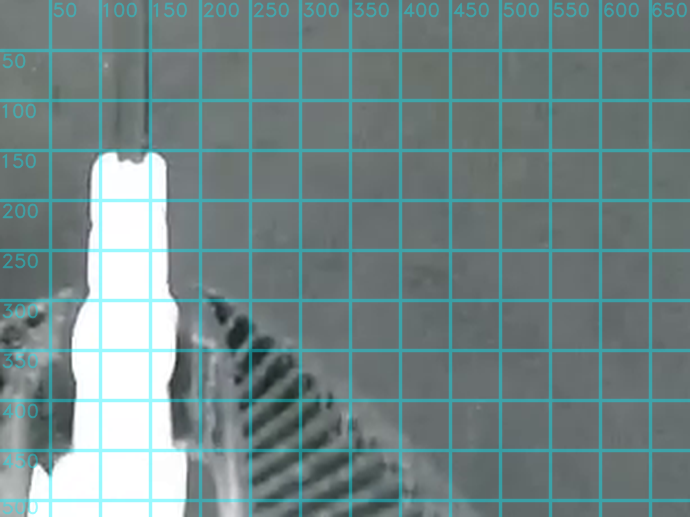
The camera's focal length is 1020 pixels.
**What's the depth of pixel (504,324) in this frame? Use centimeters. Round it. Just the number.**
30

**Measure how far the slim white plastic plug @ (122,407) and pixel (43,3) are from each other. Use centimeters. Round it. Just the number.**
20

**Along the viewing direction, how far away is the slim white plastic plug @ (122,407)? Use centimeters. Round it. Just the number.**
12

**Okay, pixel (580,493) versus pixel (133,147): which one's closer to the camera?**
pixel (133,147)

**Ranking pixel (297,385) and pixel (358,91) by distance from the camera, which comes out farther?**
pixel (358,91)

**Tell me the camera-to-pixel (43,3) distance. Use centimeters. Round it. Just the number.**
29

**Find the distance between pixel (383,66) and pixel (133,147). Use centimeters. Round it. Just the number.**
19

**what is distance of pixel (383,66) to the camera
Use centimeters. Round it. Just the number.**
31

